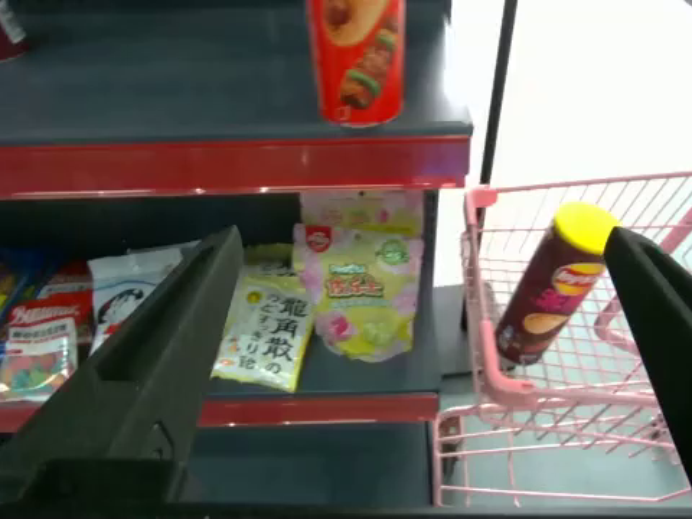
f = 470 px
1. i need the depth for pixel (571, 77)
around 94.0 inches
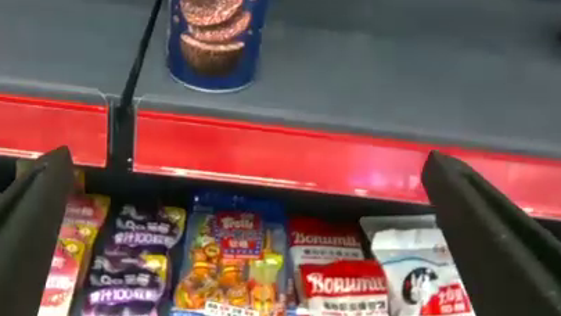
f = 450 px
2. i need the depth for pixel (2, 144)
around 10.8 inches
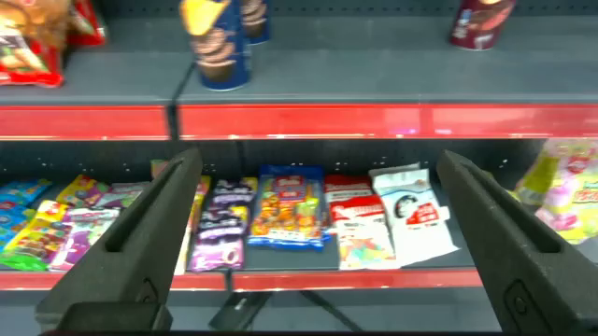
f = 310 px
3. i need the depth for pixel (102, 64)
around 16.7 inches
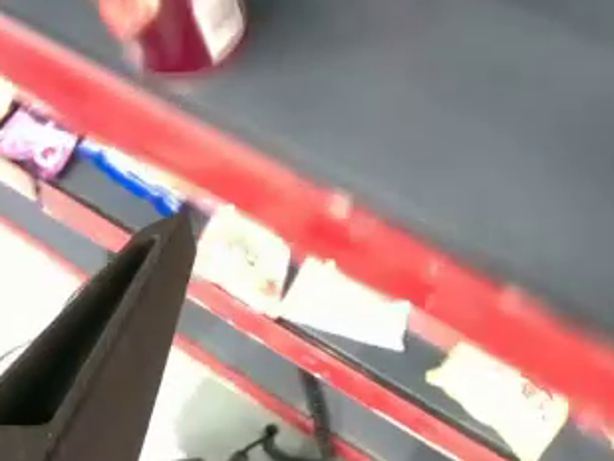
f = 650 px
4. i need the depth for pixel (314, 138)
around 12.2 inches
